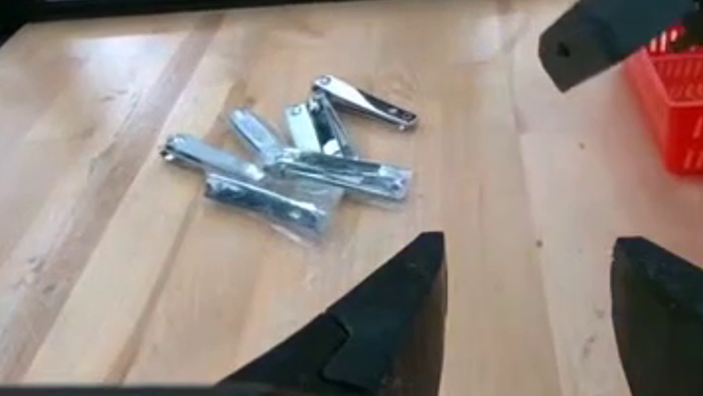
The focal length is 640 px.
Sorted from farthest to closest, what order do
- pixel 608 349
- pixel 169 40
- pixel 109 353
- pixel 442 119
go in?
pixel 169 40 > pixel 442 119 > pixel 109 353 > pixel 608 349

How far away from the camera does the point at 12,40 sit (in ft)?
1.907

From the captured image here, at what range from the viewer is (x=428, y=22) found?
0.500 m

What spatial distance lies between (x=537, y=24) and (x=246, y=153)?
241 mm

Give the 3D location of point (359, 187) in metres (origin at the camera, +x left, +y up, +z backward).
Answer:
(-0.006, 0.006, -0.358)

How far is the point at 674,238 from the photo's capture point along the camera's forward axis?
0.981 feet

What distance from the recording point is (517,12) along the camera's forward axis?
1.618 feet

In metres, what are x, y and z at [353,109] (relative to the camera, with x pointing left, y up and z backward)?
(-0.003, 0.058, -0.422)

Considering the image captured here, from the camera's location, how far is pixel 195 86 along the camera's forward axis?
18.93 inches

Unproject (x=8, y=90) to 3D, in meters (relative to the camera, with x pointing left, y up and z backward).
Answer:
(0.249, 0.082, -0.516)

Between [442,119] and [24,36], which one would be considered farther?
[24,36]

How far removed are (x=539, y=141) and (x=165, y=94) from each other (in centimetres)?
26.8

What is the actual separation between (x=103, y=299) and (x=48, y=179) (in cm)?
12.0

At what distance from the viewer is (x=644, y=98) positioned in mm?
357

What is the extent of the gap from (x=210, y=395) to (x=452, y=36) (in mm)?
469

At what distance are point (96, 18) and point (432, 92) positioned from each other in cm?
33.2

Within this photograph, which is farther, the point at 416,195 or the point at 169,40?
the point at 169,40

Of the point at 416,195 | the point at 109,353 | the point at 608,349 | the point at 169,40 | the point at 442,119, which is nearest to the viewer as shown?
the point at 608,349

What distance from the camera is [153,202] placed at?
0.389 m

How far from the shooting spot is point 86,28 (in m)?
0.579

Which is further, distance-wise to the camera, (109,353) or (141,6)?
(141,6)

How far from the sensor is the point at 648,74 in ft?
1.088

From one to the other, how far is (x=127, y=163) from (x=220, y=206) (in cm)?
8.4
